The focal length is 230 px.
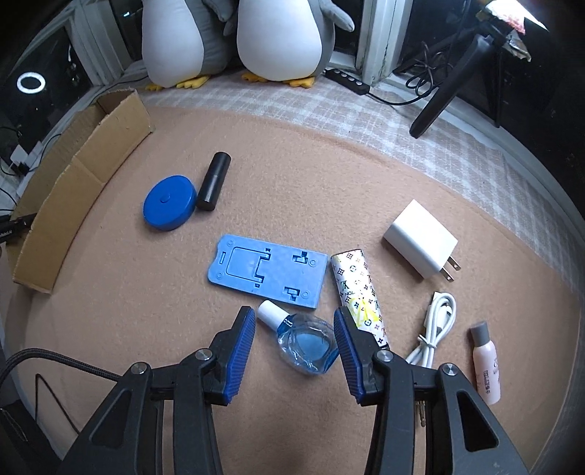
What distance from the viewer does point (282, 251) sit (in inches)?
5.88

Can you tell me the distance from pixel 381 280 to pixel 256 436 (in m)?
0.14

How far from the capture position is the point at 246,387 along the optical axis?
0.412 ft

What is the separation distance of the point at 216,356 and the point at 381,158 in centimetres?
20.2

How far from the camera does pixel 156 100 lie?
252 mm

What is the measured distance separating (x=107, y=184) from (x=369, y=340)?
0.977ft

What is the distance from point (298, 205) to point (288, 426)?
159mm

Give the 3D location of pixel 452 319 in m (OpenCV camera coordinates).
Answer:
(0.109, 0.045, 0.122)

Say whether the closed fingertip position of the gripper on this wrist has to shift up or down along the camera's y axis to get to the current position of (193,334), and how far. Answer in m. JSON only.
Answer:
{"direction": "down", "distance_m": 0.019}

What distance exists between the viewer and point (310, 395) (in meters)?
0.12

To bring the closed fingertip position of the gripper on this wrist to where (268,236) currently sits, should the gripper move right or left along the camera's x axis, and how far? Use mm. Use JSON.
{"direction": "left", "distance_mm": 19}

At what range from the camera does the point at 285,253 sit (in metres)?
0.15

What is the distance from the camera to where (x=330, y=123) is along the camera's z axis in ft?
0.68

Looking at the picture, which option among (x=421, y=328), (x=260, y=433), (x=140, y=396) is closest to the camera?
(x=140, y=396)

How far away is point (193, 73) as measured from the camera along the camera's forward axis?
0.24 meters

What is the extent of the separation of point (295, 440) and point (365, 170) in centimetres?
21.7

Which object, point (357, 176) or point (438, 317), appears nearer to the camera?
point (438, 317)

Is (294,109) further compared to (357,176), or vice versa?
(294,109)

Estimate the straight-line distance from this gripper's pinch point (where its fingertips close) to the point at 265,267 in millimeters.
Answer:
38

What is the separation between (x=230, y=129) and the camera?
204 millimetres

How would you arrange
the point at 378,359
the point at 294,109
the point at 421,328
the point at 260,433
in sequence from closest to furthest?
the point at 378,359
the point at 260,433
the point at 421,328
the point at 294,109

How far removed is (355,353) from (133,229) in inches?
7.91

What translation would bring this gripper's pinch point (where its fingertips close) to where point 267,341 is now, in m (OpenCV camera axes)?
(-0.018, 0.020, 0.007)

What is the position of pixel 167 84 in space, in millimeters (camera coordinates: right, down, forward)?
(-208, -279, 248)

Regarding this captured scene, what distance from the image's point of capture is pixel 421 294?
14.3 centimetres

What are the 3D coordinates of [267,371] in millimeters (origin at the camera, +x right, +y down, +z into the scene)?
(-17, 75, 130)

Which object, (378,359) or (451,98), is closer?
(378,359)
